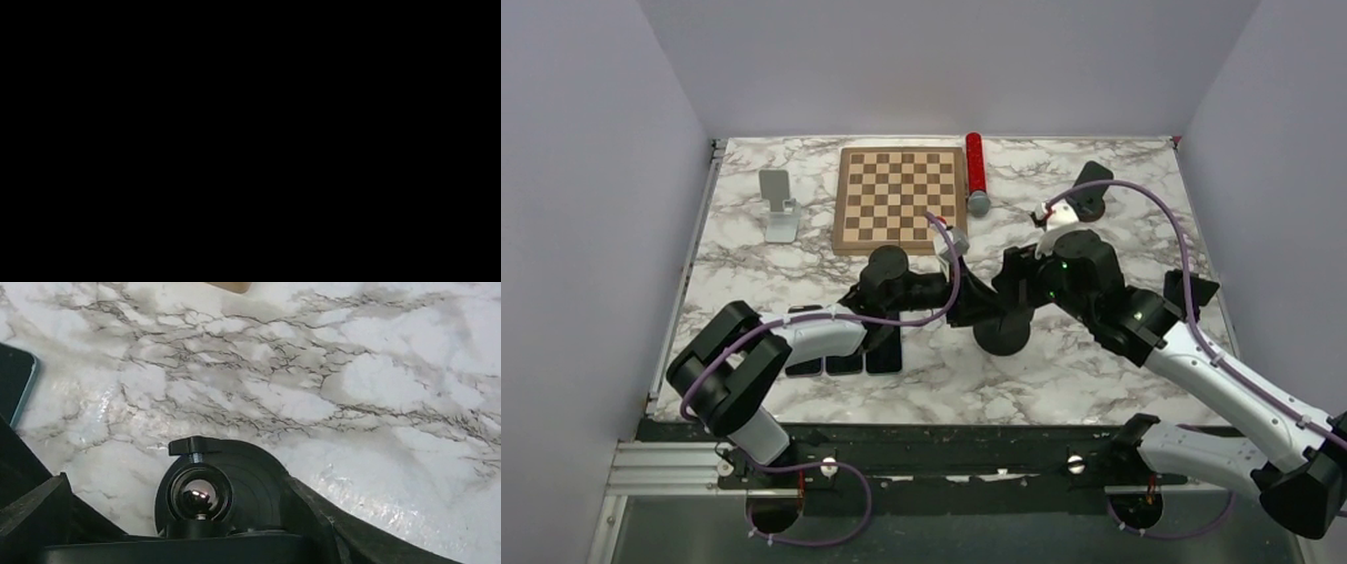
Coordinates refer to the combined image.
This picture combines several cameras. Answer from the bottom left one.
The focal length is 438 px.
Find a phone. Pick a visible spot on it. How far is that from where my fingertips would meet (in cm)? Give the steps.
Where the fingertips would meet: at (176, 486), depth ≈ 14.9 cm
Phone: at (170, 555), depth ≈ 9.4 cm
Ahead = object depth - fingertip depth = 9.4 - 14.9 = -5.5 cm
Right of the fingertips ≈ 0.1 cm
Down from the fingertips ≈ 0.8 cm
Straight-line distance = √(ahead² + right² + down²) = √((-5.5)² + 0.1² + 0.8²) = 5.6 cm
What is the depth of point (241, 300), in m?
0.378
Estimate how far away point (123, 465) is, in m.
0.365
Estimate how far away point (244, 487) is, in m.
0.334
